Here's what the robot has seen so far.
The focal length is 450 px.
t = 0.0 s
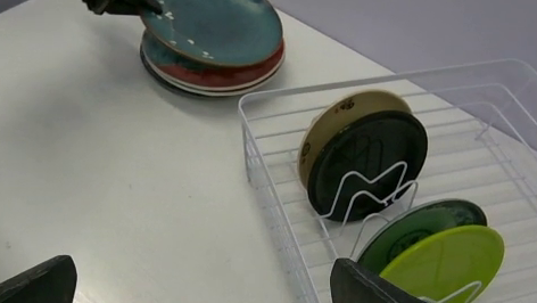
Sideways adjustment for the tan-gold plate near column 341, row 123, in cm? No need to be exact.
About 14 centimeters to the right.
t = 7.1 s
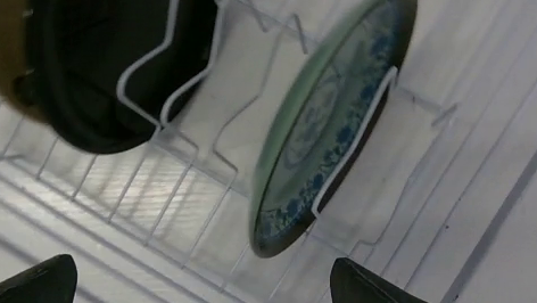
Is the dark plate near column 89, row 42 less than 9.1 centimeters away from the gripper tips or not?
Nope
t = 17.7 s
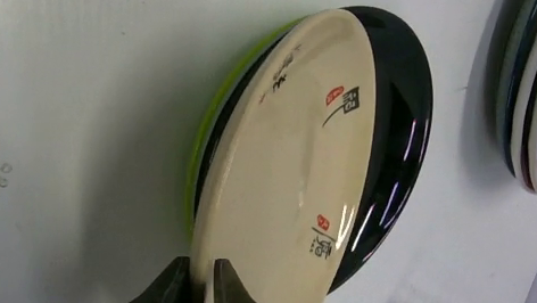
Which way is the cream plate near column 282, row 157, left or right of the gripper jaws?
My answer: right.
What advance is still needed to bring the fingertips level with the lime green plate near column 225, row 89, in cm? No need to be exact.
Roughly 8 centimeters ahead of the tips.
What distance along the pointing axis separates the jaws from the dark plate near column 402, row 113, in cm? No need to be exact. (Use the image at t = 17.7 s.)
Roughly 11 centimeters ahead of the tips.
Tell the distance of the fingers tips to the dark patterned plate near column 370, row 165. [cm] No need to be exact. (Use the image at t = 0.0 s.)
40 centimeters away.
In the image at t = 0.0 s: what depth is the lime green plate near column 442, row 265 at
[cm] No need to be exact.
Looks like 42 centimeters.
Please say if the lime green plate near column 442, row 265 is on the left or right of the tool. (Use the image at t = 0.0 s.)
Right!
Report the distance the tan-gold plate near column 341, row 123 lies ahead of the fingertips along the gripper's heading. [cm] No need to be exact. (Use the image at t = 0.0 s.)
31 centimeters.
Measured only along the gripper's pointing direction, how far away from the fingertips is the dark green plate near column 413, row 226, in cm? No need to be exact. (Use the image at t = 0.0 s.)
18 centimeters from the fingertips.
